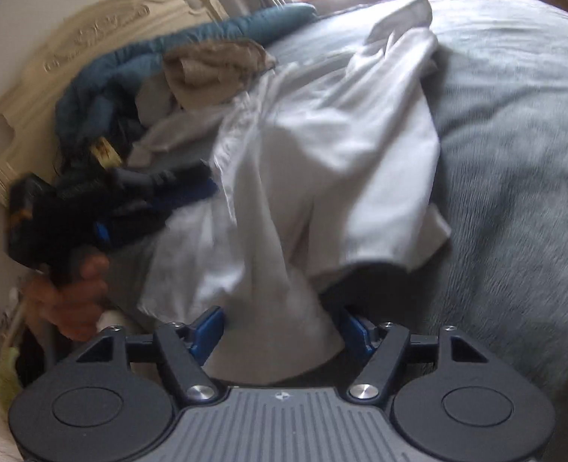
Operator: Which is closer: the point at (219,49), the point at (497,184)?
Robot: The point at (497,184)
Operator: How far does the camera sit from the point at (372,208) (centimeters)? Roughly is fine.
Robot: 16 cm
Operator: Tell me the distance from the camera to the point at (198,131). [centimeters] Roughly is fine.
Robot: 52 cm
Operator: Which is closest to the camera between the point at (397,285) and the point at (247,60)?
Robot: The point at (397,285)
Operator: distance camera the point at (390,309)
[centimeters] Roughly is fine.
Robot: 14 cm
